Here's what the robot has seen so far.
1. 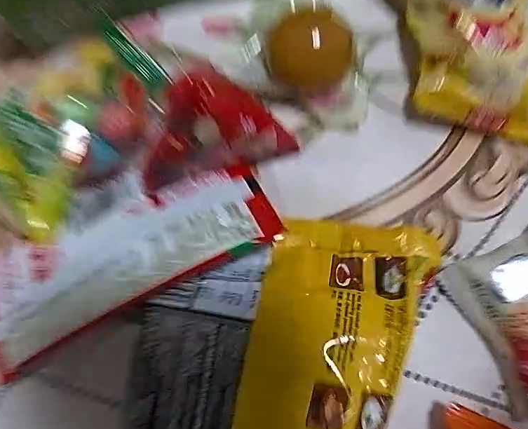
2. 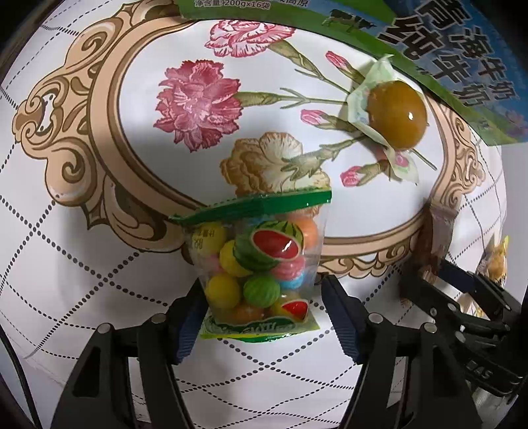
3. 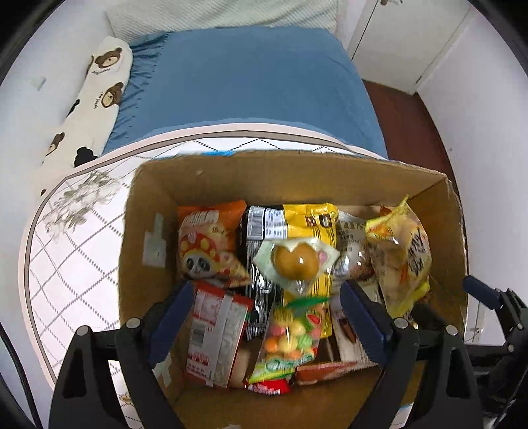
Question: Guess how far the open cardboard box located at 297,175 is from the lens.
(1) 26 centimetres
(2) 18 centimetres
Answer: 2

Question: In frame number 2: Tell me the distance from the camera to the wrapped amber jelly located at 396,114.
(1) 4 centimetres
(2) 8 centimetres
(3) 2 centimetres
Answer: 2

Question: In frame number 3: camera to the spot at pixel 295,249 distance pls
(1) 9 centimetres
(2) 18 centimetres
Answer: 2

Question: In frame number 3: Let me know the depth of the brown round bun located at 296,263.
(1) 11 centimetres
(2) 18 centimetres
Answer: 2

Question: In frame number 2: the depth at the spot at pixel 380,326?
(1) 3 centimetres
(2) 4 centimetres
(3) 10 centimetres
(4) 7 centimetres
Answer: 4

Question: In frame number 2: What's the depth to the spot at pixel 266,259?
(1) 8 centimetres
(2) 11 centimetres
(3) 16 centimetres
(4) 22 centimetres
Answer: 1

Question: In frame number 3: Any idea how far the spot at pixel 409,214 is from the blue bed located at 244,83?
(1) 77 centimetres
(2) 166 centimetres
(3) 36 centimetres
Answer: 1

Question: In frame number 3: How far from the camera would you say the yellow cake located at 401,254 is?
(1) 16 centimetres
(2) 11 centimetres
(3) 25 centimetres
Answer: 1

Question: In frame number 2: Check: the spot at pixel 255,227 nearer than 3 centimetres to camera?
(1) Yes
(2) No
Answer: 2

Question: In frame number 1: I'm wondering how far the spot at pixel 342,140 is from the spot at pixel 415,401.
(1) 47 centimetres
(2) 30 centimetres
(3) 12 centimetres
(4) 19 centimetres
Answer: 3

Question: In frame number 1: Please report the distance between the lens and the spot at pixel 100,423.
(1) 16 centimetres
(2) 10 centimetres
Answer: 1

